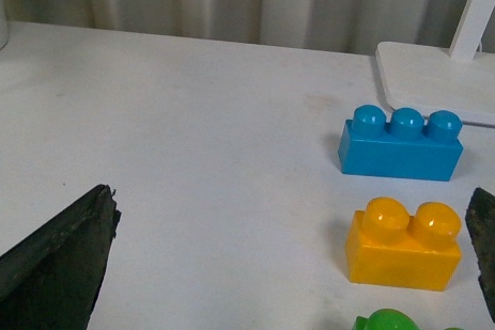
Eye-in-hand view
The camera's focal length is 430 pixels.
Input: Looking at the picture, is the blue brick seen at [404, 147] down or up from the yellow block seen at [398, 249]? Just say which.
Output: up
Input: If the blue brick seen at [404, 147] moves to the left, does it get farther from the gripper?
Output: no
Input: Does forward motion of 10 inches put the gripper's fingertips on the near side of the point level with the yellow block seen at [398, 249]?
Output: no
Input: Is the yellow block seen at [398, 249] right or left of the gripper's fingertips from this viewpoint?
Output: right
